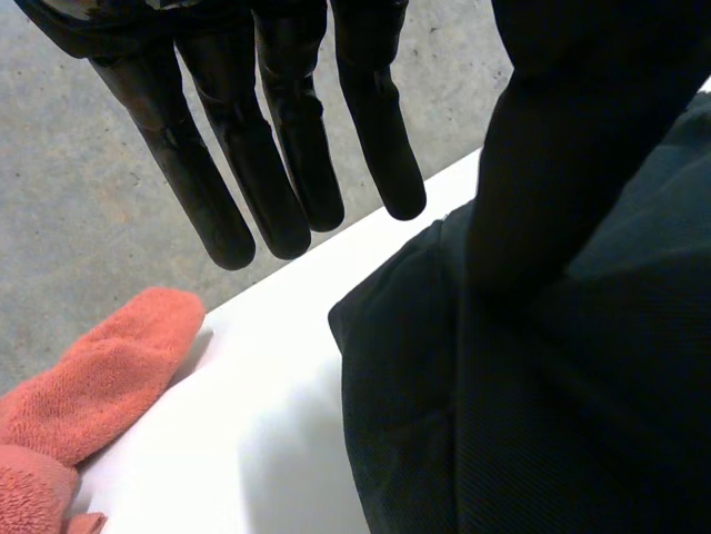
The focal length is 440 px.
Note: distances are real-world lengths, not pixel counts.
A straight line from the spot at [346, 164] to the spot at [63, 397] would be 38.9 centimetres long.
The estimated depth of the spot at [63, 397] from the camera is 28.0 centimetres.
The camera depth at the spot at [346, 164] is 55.1 centimetres.
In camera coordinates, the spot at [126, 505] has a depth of 21.5 centimetres.
